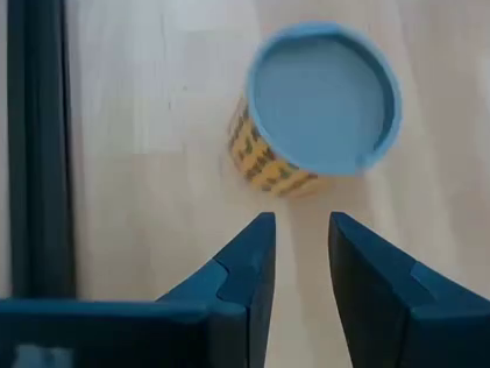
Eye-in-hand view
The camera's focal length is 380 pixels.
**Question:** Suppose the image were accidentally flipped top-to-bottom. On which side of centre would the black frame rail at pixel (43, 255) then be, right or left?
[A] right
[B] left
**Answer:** [B] left

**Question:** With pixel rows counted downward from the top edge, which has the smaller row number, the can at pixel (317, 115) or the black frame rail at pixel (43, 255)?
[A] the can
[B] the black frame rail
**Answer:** [A] the can

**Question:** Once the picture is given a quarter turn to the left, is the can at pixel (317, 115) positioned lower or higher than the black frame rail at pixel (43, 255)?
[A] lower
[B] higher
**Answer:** [B] higher

